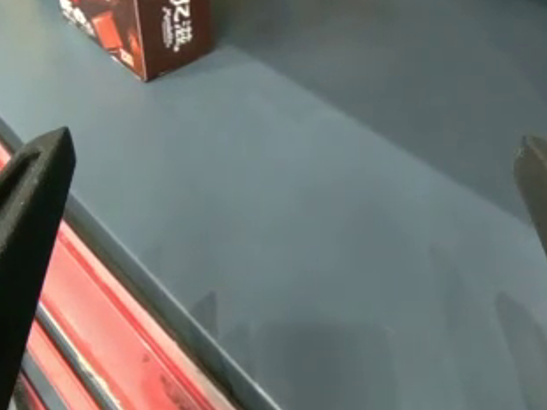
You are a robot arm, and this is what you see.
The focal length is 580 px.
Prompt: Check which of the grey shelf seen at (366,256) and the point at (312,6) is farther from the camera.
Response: It would be the point at (312,6).

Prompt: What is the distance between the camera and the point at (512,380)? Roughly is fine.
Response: Looks like 19 centimetres.

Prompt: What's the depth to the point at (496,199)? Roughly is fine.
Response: 24 centimetres from the camera.

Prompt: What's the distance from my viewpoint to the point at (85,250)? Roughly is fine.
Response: 22 centimetres, roughly.

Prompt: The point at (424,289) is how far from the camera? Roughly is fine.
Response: Estimated at 21 centimetres.

